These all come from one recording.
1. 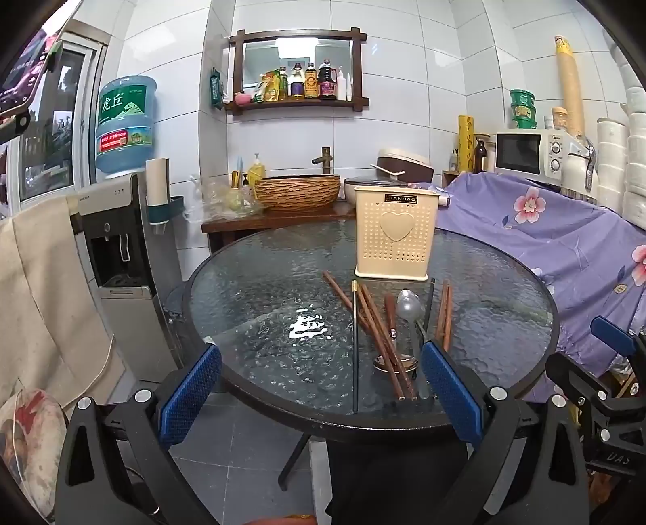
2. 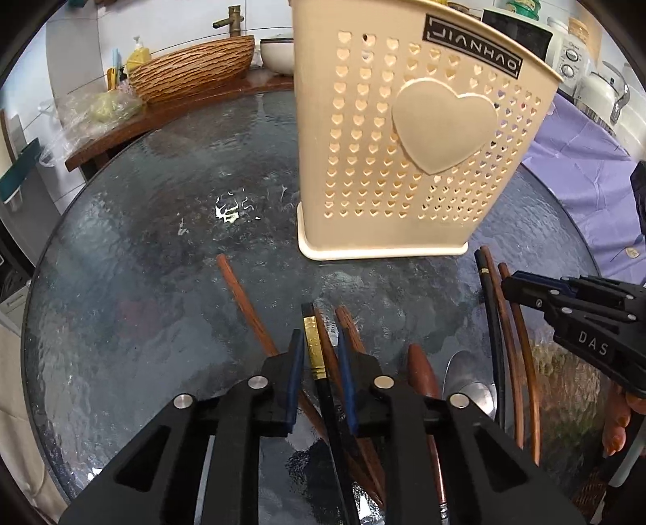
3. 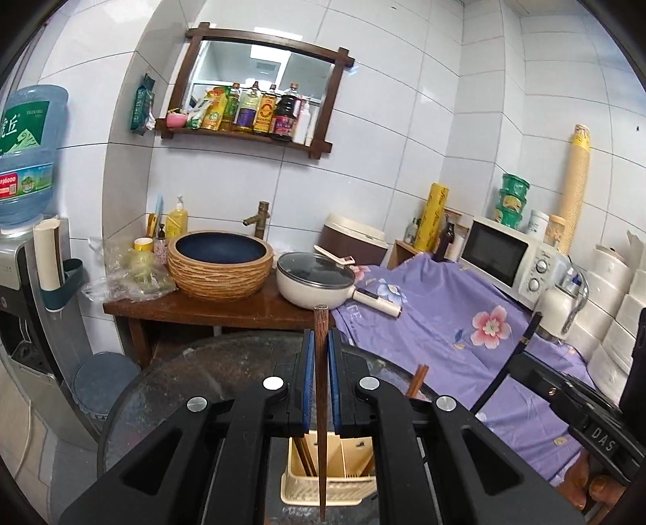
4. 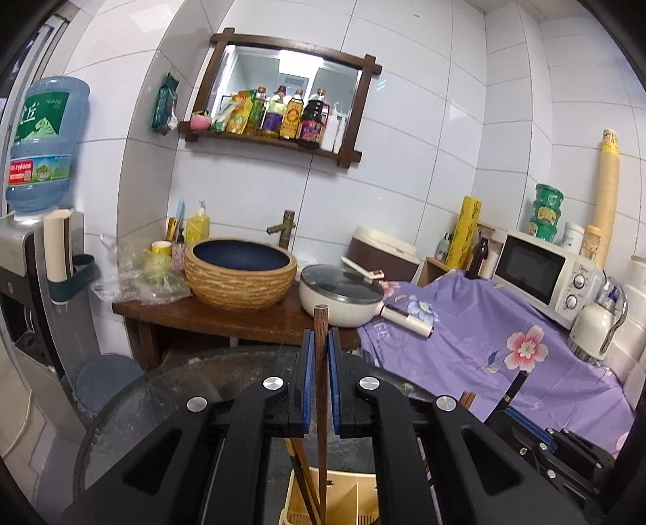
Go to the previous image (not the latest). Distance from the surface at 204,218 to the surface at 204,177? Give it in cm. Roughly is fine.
18
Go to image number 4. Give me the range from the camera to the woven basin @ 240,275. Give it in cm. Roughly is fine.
64
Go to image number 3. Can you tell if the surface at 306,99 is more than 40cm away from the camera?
Yes
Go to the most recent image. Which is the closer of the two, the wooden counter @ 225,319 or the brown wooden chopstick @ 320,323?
brown wooden chopstick
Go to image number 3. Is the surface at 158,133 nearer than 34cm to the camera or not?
No
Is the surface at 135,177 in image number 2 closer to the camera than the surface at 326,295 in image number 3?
Yes
